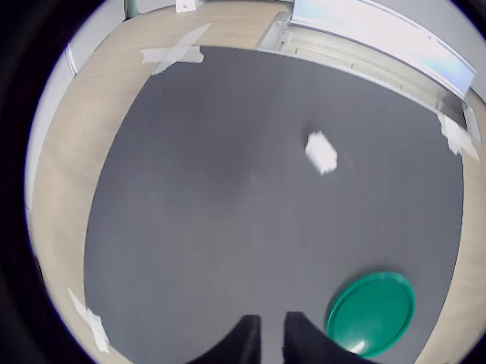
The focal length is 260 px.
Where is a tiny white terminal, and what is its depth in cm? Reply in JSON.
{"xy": [322, 151], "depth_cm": 19.7}
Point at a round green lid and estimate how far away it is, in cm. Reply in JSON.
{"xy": [373, 313], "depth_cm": 17.7}
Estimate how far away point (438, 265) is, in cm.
19.2
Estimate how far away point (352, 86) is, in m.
0.244
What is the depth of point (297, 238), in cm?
19.6
